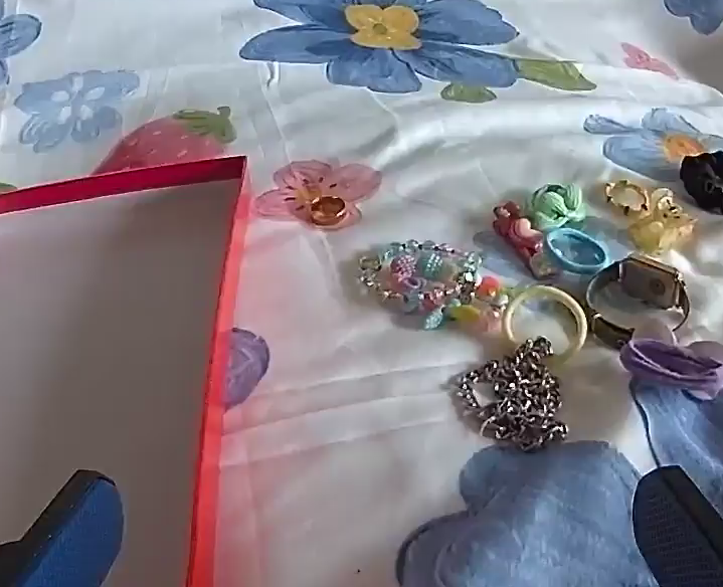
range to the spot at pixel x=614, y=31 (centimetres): 67
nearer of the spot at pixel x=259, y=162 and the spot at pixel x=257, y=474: spot at pixel x=257, y=474
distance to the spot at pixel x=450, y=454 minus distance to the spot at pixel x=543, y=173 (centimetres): -18
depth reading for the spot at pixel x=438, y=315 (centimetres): 29
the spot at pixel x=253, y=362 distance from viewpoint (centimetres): 27
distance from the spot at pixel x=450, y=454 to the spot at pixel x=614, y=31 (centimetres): 64
